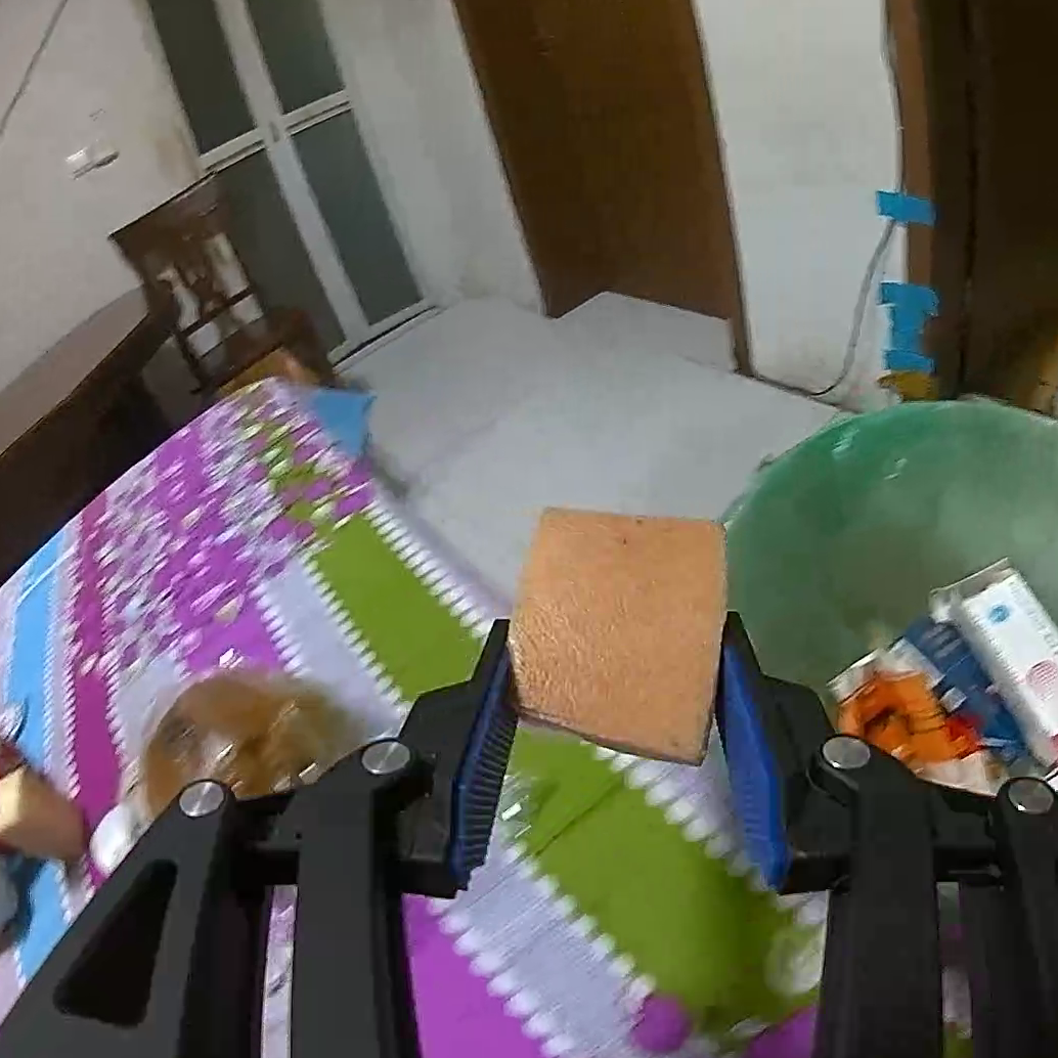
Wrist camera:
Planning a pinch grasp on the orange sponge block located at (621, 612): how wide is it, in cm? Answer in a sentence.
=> To fit around the orange sponge block located at (621, 612), the fingers should spread 3.7 cm.
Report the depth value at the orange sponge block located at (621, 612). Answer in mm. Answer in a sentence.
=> The range from the camera to the orange sponge block located at (621, 612) is 109 mm.
